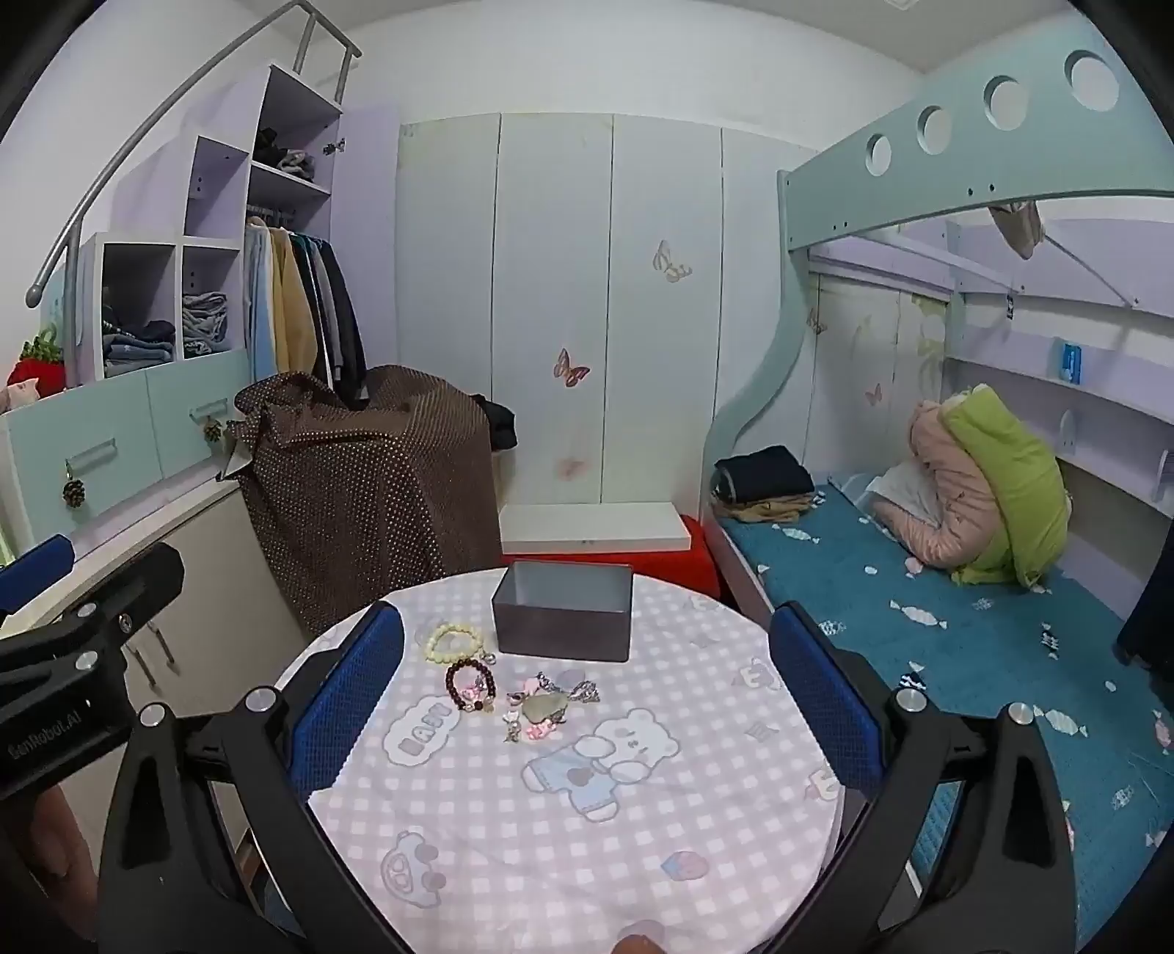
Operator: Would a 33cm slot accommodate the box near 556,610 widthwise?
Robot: Yes
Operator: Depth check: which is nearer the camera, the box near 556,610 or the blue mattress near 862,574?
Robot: I'd say the box.
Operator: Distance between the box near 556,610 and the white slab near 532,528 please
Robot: My estimate is 104.8cm.
